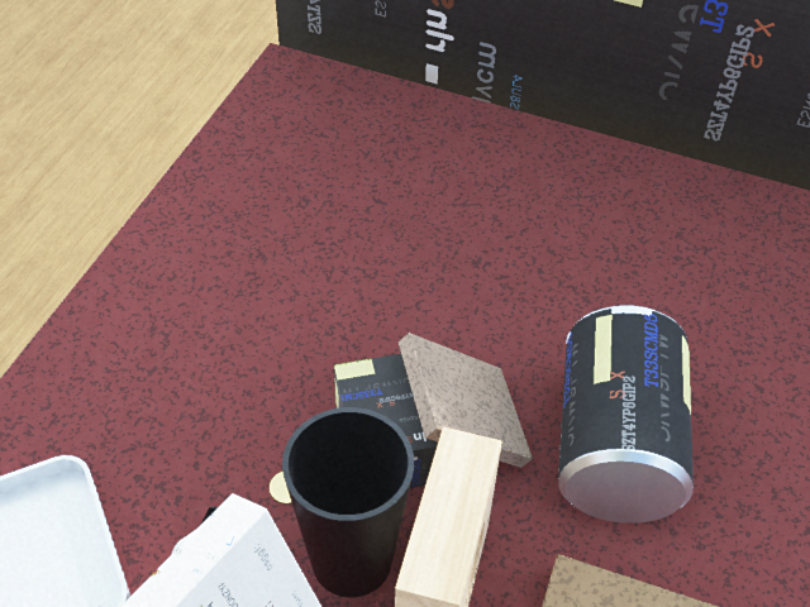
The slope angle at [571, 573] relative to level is 0°.
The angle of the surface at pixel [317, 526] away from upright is 5°.
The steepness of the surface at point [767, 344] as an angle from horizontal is 0°.
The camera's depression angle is 50°.
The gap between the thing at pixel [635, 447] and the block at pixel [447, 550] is 3.9 centimeters.
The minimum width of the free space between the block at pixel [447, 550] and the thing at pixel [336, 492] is 0.7 centimeters.
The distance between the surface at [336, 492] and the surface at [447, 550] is 9.9 centimeters.
